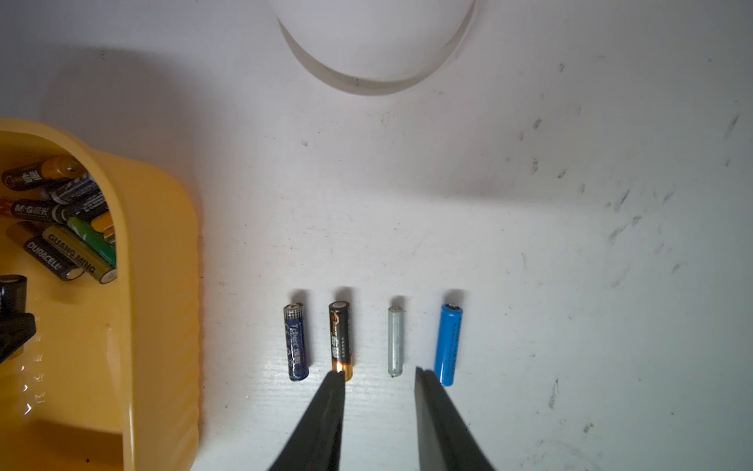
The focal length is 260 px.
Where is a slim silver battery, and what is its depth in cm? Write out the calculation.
Position in the image: (395, 311)
Edges: (395, 376), (396, 306)
Size in pixels = sqrt((396 - 395)^2 + (376 - 306)^2) = 70 px
Actual size ≈ 4.5 cm
Distance from the camera = focal length * actual size / size in pixels = 260 * 4.5 / 70 = 16.7 cm
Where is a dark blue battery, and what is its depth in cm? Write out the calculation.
Position in the image: (294, 309)
Edges: (292, 303), (299, 380)
Size in pixels = sqrt((299 - 292)^2 + (380 - 303)^2) = 77 px
Actual size ≈ 4.9 cm
Distance from the camera = focal length * actual size / size in pixels = 260 * 4.9 / 77 = 16.5 cm
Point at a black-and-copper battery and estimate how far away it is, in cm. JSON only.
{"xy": [338, 308], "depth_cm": 17.4}
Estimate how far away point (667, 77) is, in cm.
16.4
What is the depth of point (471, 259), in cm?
17.9
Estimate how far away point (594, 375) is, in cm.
18.3
